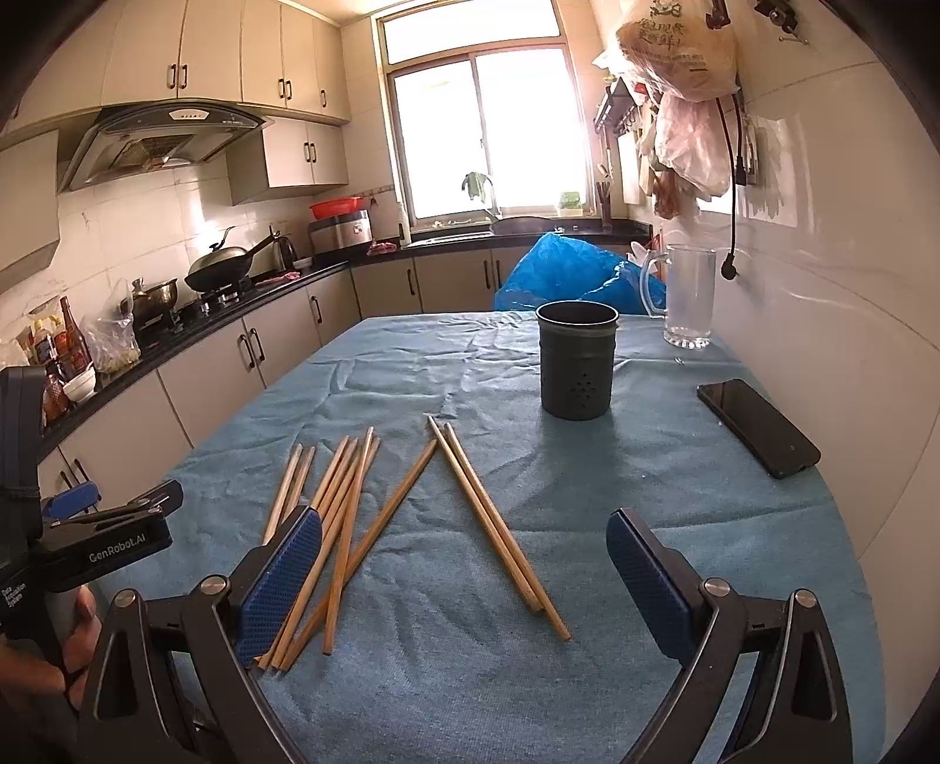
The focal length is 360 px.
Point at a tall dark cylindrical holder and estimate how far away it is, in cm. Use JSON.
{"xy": [576, 329], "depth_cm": 29.8}
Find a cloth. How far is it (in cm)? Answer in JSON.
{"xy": [442, 667], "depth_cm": 15.8}
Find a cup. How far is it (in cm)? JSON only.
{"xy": [690, 266], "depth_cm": 41.1}
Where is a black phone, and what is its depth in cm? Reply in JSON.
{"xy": [755, 431], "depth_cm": 27.2}
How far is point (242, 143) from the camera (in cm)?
120.4
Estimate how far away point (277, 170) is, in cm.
134.0
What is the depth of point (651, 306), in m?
0.513
